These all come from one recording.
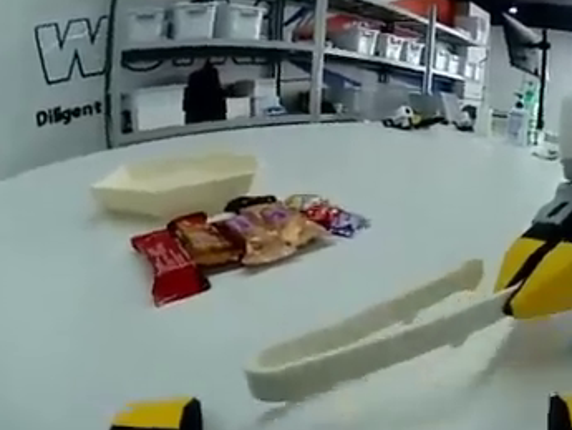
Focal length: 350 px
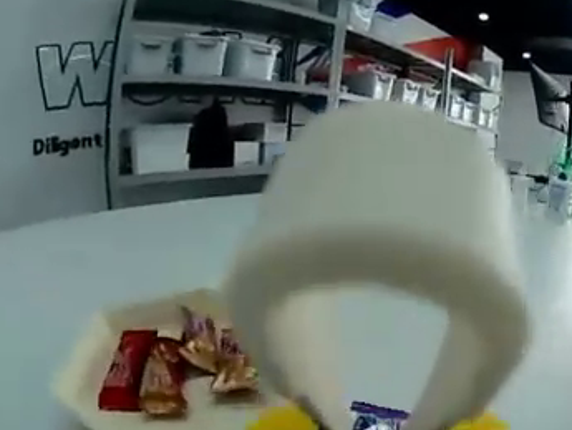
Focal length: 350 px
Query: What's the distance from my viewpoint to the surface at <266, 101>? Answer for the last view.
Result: 2766 mm.
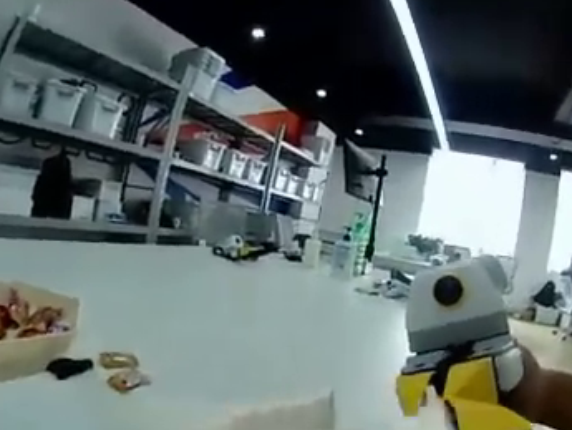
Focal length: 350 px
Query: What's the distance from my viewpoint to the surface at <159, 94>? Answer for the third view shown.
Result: 2713 mm.
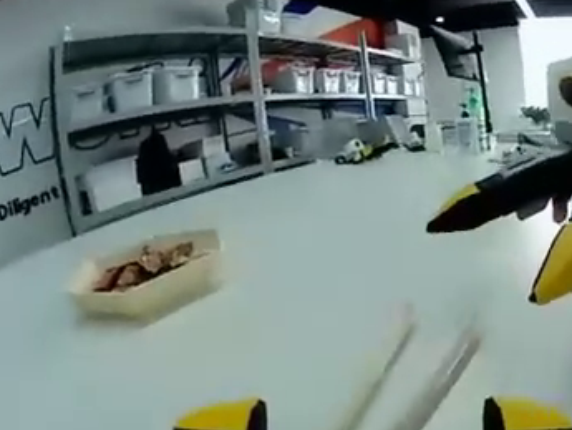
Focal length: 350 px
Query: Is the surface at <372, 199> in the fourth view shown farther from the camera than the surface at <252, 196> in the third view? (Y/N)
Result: N.
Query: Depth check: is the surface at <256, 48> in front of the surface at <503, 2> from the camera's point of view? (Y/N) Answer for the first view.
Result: Y.
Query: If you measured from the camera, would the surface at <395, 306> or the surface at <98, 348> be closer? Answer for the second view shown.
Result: The surface at <98, 348>.
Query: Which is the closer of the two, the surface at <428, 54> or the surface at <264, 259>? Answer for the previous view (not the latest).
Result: The surface at <264, 259>.
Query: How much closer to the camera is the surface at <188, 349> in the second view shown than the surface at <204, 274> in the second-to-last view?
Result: 670 mm.
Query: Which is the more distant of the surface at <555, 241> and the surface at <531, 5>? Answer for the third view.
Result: The surface at <555, 241>.
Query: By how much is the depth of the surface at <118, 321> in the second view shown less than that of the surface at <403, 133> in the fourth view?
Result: 2589 mm.
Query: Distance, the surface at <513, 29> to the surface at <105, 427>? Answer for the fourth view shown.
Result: 6123 mm.
